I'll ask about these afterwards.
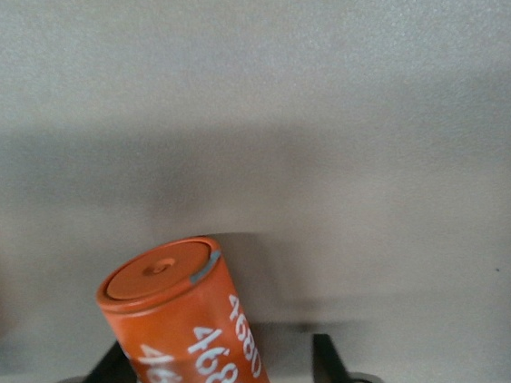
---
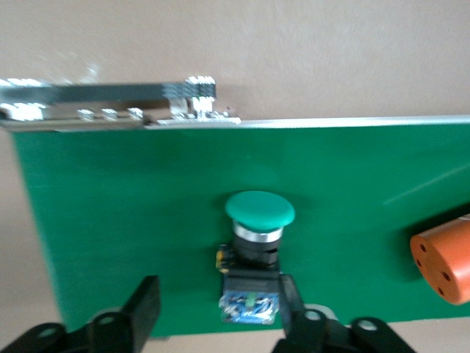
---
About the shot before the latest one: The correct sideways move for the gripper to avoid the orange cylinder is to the right.
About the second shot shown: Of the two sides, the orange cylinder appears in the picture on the right.
